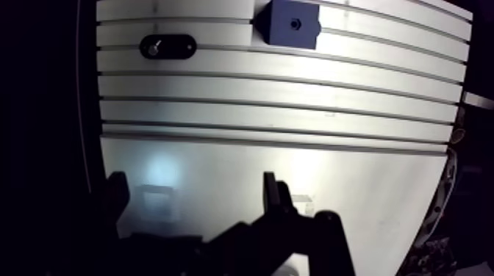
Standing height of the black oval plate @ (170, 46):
2.0 cm.
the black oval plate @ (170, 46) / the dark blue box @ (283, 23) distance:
19.8 cm.
